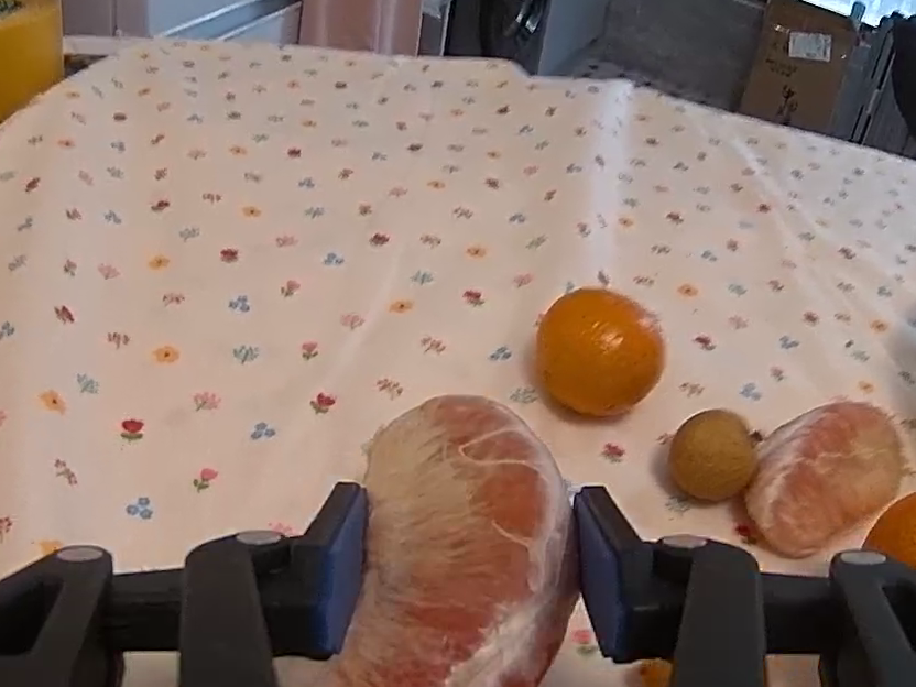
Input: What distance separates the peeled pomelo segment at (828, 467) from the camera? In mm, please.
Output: 217mm.
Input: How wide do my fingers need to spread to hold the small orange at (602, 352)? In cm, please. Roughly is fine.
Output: 4cm.
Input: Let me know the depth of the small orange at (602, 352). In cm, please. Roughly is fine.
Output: 23cm.
